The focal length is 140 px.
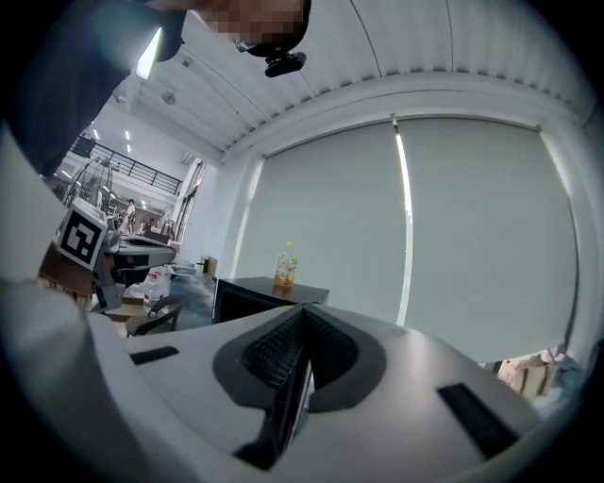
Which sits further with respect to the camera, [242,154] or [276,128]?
[242,154]

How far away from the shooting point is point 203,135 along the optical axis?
197.0 cm

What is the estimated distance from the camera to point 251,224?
179.1 cm

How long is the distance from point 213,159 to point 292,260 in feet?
9.684

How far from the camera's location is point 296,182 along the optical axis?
4.991 ft

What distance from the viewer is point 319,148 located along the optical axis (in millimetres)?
1467

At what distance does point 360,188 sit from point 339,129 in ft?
2.715

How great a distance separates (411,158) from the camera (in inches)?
36.00

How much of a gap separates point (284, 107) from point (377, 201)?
5.585ft

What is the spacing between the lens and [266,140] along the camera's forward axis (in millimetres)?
1824

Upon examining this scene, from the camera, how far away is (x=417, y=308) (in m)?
0.711

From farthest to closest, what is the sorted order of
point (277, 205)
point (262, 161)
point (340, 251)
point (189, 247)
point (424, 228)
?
point (189, 247) → point (262, 161) → point (277, 205) → point (340, 251) → point (424, 228)

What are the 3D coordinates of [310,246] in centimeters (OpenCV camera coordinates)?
(5.3, 8.9, 124.5)

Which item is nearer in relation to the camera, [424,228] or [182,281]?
[424,228]

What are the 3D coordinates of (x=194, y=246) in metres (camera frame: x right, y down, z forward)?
(-2.018, 0.187, 2.239)

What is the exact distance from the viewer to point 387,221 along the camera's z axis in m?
0.943

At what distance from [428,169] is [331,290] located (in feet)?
3.961

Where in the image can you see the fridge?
(269, 287)
